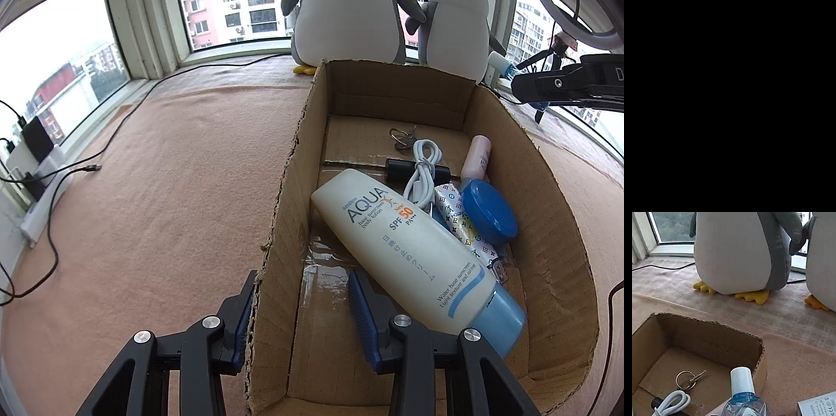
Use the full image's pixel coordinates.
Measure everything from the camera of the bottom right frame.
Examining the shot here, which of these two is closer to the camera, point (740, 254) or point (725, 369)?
point (725, 369)

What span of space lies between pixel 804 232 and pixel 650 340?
268 mm

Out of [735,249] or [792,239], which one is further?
[735,249]

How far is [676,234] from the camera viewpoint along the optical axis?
0.591 meters

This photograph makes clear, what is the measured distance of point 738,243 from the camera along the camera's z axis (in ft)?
1.026

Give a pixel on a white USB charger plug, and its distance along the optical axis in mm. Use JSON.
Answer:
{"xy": [822, 413], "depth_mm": 176}

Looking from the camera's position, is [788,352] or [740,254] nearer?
[788,352]

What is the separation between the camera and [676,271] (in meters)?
0.505

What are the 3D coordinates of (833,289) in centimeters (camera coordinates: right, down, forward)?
(14.0, -4.1, 28.2)

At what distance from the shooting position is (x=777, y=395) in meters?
0.222

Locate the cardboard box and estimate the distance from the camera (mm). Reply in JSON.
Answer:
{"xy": [712, 338], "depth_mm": 246}

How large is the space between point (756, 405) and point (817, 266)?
0.798ft

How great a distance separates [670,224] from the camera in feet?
1.886

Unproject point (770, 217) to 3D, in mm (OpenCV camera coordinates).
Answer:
(51, -147, 293)

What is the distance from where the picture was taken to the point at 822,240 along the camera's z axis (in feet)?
0.857

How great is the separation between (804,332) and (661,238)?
0.549 meters

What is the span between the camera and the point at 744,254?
0.320 meters

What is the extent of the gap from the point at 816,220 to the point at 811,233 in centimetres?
2.1

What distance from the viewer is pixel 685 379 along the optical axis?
0.833ft
